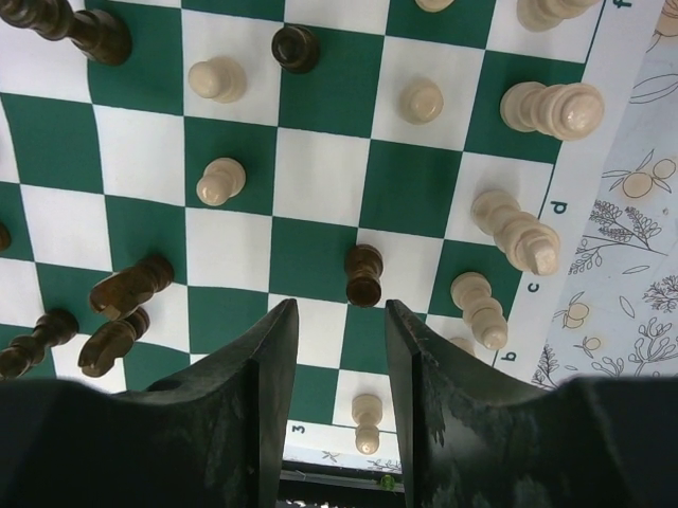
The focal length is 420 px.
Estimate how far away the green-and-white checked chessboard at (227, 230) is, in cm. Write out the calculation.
Physical size ≈ 25.1 cm
Edge pixels: (11, 230), (581, 230)
Size in pixels = 581 - 11 = 570 px
Depth = focal length · physical size / size in pixels = 420 · 25.1 / 570 = 18.5 cm
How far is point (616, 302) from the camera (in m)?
0.187
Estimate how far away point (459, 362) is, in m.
0.089
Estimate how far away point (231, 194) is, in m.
0.158
